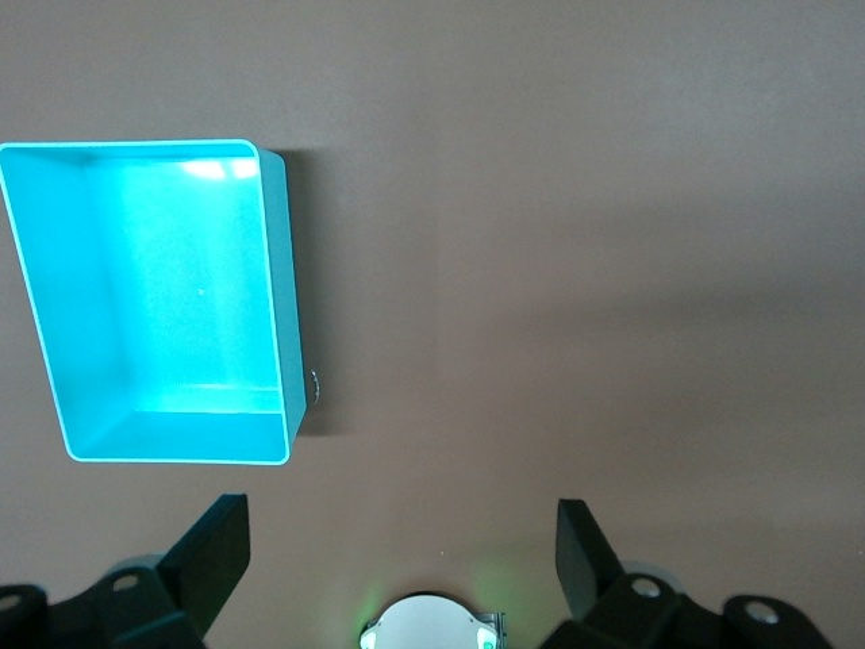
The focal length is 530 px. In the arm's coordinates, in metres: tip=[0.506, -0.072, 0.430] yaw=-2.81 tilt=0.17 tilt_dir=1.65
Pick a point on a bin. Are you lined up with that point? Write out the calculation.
Bin: pixel (277, 299)
Going straight down, the gripper lands at: (443, 287)
Error right in the image ≈ -0.169 m
Error up in the image ≈ 0.000 m
Image right, in the arm's axes = (cos(yaw), sin(yaw)) = (cos(-2.81), sin(-2.81)) = (-0.946, -0.326)
Image up, in the arm's axes = (-sin(yaw), cos(yaw)) = (0.326, -0.946)
Move = error right * image right + error up * image up = -0.169 * (-0.946, -0.326) + 0.000 * (0.326, -0.946) = (0.160, 0.055) m
New position = tip + move = (0.506, -0.072) + (0.160, 0.055) = (0.666, -0.017) m
Distance to move = sqrt(0.160^2 + 0.055^2) = 0.169 m
Lined up (within 0.02 m)? 0.169 >= 0.02, so no
